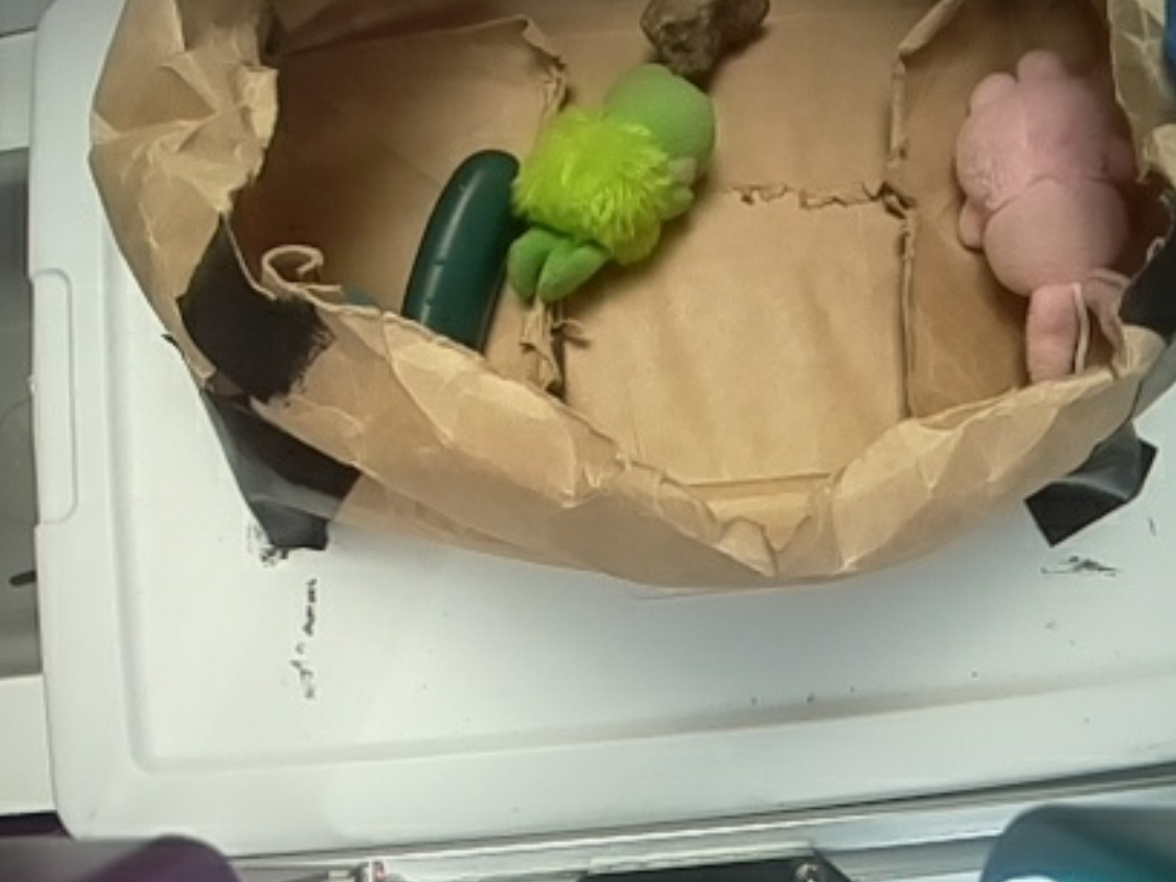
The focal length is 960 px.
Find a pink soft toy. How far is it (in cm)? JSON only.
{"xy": [1041, 151], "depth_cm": 26.6}
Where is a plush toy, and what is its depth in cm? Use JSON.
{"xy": [612, 174], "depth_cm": 26.5}
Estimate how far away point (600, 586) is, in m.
0.292
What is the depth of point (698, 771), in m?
0.286
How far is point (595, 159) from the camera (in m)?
0.265
